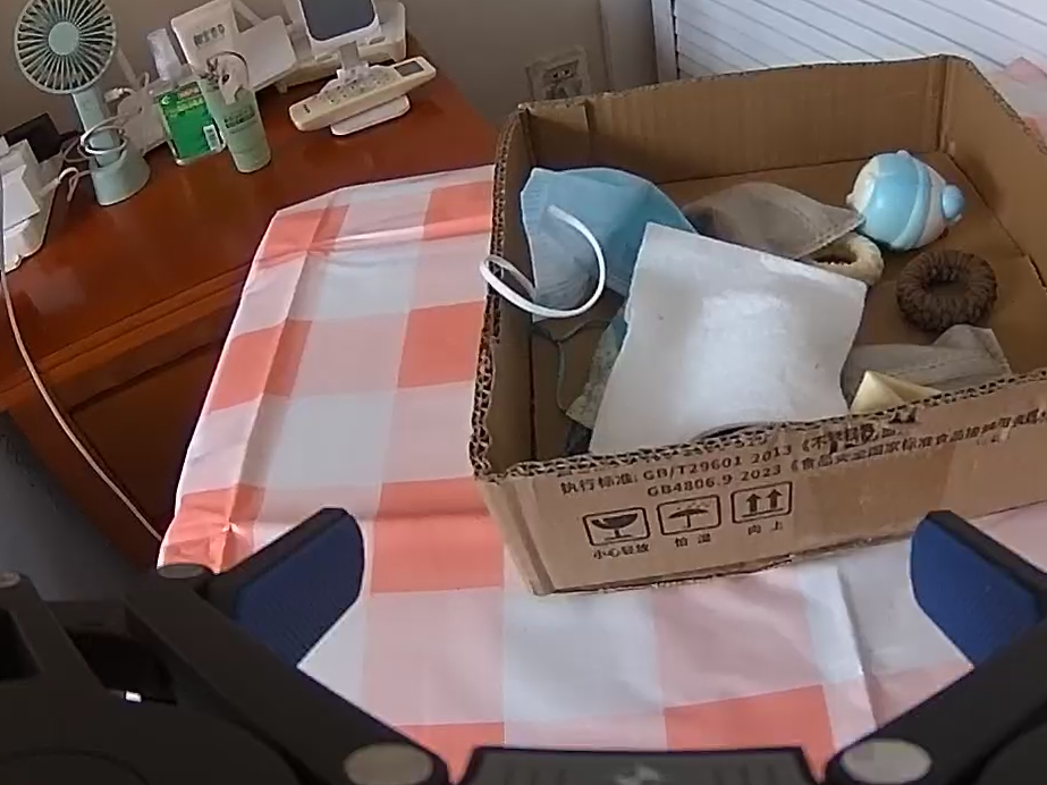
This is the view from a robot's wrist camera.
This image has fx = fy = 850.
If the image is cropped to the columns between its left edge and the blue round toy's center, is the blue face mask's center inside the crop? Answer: Yes.
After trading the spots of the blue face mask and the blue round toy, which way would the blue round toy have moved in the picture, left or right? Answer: Left.
